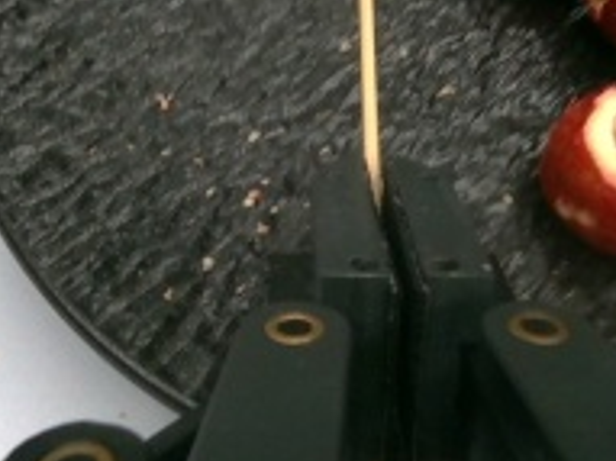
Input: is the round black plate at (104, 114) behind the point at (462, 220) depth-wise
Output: yes
